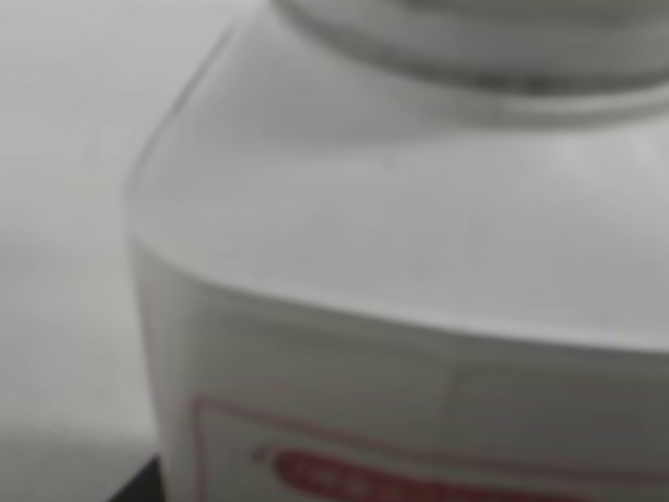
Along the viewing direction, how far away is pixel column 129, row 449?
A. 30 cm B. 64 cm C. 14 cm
C. 14 cm
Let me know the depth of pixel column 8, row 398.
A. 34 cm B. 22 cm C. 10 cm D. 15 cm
D. 15 cm
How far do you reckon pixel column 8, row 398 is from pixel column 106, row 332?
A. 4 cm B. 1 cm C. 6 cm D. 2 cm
D. 2 cm
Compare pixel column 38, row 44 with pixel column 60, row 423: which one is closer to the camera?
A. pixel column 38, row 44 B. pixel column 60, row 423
B. pixel column 60, row 423
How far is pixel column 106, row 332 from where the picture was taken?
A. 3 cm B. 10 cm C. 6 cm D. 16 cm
D. 16 cm
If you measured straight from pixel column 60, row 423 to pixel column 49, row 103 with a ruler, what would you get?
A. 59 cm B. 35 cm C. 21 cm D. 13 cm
D. 13 cm
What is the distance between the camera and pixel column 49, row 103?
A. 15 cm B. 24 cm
B. 24 cm
